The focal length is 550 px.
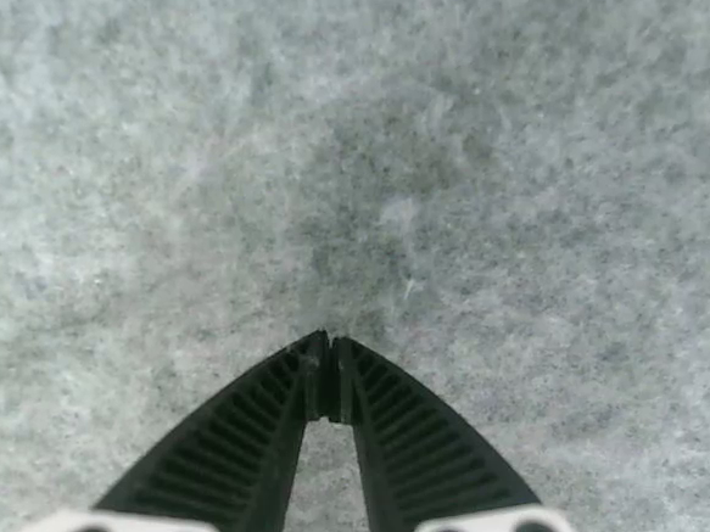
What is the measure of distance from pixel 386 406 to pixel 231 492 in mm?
34

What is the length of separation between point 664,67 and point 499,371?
0.080 meters

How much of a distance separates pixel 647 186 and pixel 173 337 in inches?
4.69

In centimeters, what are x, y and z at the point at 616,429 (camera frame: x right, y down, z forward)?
(6.8, 4.2, 14.5)

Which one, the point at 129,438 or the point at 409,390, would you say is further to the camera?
the point at 129,438

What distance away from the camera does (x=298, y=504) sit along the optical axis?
0.151 m

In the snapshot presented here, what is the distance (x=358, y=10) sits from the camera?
0.118 meters

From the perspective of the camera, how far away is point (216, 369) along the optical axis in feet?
0.459

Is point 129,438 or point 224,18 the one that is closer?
point 224,18

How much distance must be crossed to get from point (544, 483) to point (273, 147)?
0.368ft

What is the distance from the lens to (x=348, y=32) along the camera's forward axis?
0.119m

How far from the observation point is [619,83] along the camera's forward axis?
12.4cm

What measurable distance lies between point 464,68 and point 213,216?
66 millimetres

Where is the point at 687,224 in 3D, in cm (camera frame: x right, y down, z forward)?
(7.8, -1.0, 13.1)

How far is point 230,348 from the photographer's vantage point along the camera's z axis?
0.455 ft

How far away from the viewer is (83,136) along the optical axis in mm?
124

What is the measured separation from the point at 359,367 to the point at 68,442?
0.083 m

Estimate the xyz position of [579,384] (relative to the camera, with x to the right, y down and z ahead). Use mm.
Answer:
(57, 30, 142)

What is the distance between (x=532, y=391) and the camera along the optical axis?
142 millimetres

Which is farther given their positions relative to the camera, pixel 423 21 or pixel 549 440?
pixel 549 440

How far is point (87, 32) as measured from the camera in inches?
4.63
